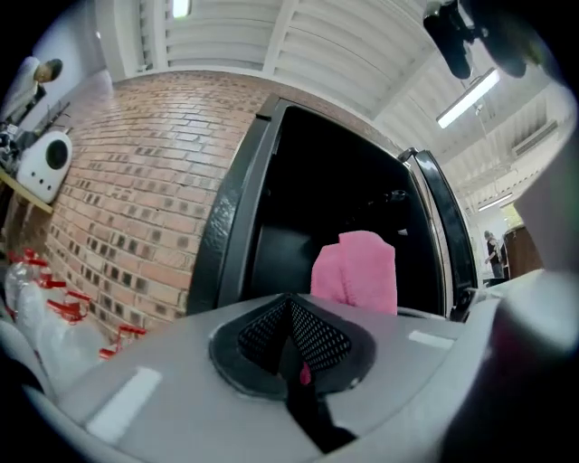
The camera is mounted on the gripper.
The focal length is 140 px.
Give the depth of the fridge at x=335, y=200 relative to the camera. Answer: Around 14.4 in.
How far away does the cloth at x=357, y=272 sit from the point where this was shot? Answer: Around 3.9 in.
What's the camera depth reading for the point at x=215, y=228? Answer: Around 3.5 in.
